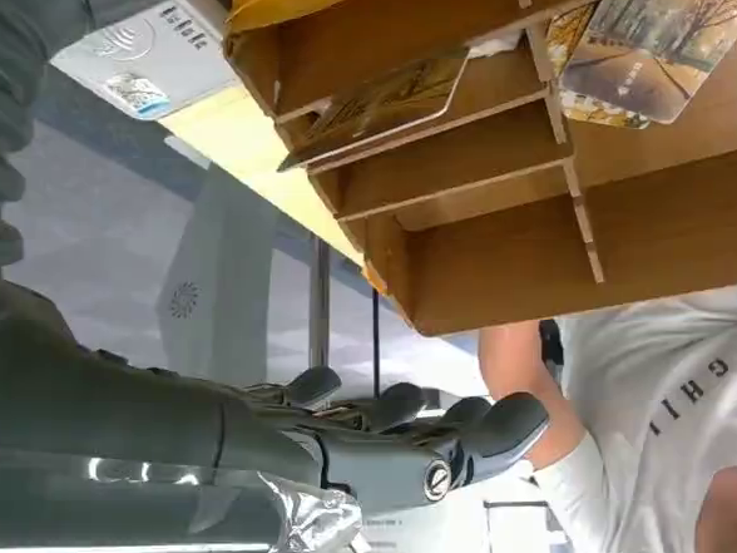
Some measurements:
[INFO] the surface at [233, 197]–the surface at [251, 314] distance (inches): 12
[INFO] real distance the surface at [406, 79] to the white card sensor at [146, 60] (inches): 5
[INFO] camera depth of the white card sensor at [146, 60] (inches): 10
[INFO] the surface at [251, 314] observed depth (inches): 56
